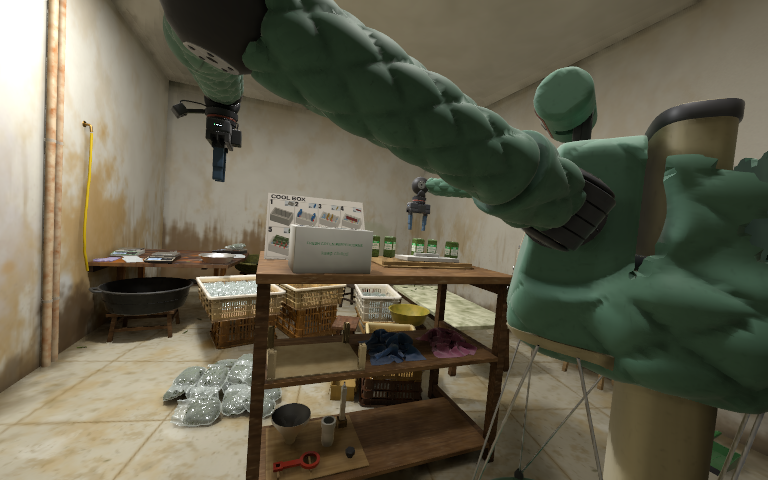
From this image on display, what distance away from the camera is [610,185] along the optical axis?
1.855ft

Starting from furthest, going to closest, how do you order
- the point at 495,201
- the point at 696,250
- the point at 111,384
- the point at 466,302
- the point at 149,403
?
1. the point at 466,302
2. the point at 111,384
3. the point at 149,403
4. the point at 696,250
5. the point at 495,201

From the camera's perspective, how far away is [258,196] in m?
4.025

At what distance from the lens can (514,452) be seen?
4.467 feet

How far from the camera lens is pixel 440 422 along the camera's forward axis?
139.1 centimetres

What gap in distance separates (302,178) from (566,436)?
12.770 ft

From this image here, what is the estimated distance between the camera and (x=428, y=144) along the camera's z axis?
1.156 feet

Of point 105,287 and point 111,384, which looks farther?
point 105,287

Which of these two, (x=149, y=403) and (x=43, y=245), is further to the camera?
(x=43, y=245)

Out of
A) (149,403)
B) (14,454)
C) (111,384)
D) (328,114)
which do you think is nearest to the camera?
(328,114)

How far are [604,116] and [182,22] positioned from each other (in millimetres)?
2871

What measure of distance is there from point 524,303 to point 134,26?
12.013 feet

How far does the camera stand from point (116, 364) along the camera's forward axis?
1826 mm

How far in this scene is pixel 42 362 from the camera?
5.672 ft

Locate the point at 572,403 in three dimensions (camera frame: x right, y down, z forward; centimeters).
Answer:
(114.6, 99.4, 180.8)

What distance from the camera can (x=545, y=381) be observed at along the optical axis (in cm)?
205.6

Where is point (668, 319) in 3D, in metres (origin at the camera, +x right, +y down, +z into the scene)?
(0.461, 0.129, 0.482)

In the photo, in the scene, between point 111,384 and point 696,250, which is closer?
point 696,250

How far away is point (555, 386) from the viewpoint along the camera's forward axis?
1.998m

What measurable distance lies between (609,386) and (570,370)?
0.815 feet

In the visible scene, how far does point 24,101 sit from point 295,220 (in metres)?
1.609

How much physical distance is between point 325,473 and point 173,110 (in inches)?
47.51

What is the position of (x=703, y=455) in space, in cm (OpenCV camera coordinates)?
(54.6, 36.8, 50.8)
